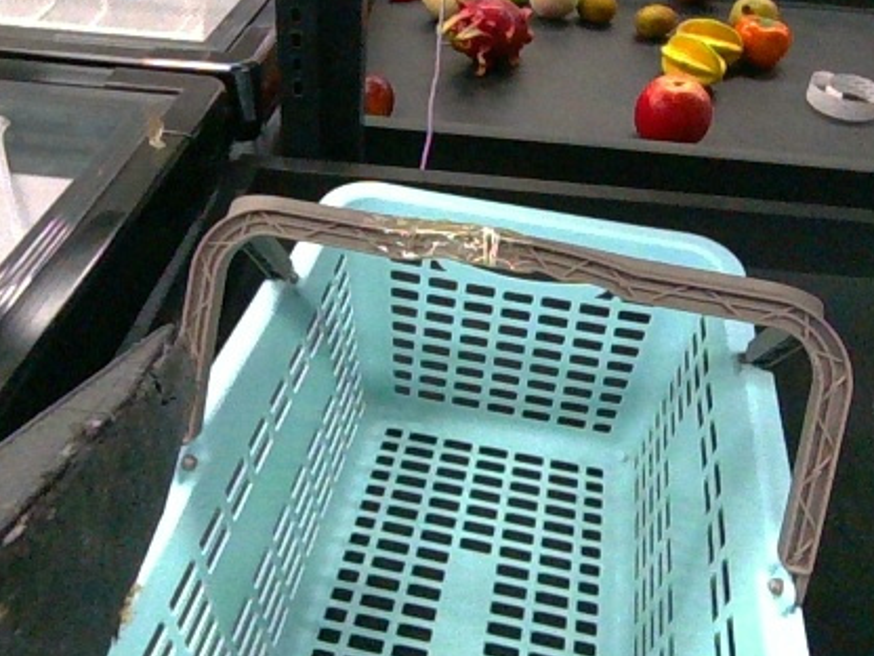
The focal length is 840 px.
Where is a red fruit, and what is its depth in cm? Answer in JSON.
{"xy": [673, 110], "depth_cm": 104.8}
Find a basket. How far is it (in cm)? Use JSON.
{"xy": [482, 467], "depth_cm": 64.5}
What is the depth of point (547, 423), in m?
0.669
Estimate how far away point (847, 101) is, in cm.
119.0
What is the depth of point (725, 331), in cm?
50.3
